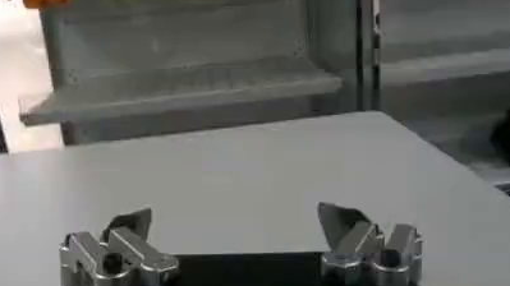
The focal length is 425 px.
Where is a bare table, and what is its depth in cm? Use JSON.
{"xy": [4, 217], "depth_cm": 44.8}
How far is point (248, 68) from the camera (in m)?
1.400
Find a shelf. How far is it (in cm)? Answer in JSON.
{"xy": [184, 89], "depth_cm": 123.7}
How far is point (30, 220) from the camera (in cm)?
43.5
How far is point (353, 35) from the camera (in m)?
1.079
